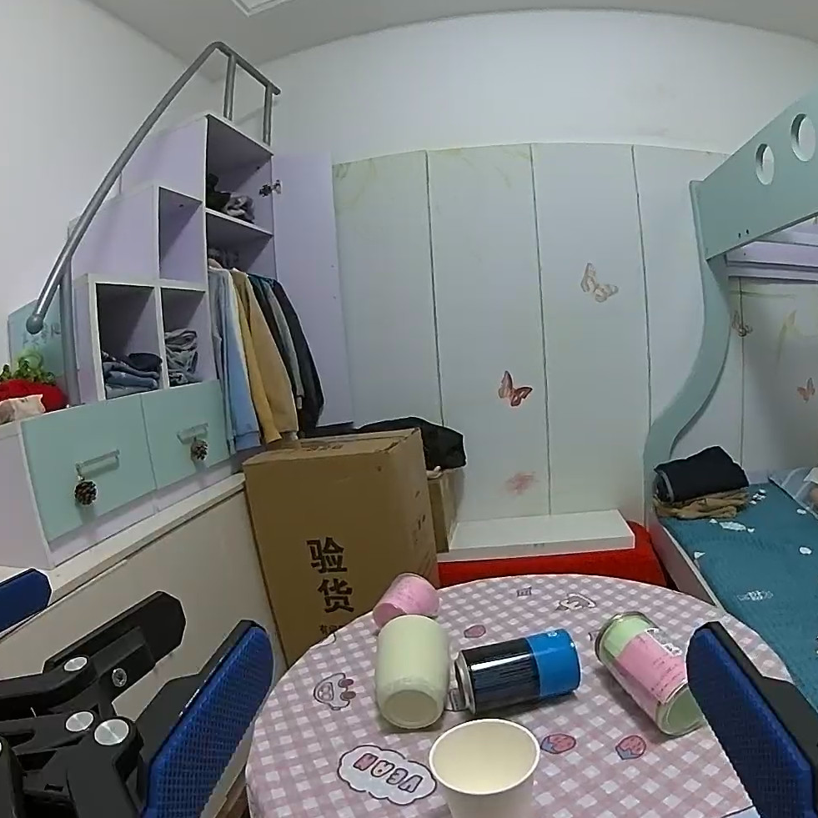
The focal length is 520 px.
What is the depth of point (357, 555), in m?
1.321
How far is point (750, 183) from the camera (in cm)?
116.5
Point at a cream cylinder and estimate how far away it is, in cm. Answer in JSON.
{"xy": [409, 652], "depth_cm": 47.2}
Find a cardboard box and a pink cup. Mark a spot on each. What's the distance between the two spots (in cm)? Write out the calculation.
Cardboard box: pixel (441, 479), depth: about 175.6 cm
Pink cup: pixel (414, 595), depth: about 63.6 cm
Difference across the image: about 15.7 cm
Depth difference = 175.6 - 63.6 = 112.0 cm
Straight-line distance = sqrt(difference across the image^2 + depth difference^2) = sqrt(15.7^2 + 112.0^2) = 113.1 cm
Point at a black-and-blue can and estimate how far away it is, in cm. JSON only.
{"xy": [539, 667], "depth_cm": 45.9}
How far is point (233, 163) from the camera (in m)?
1.582
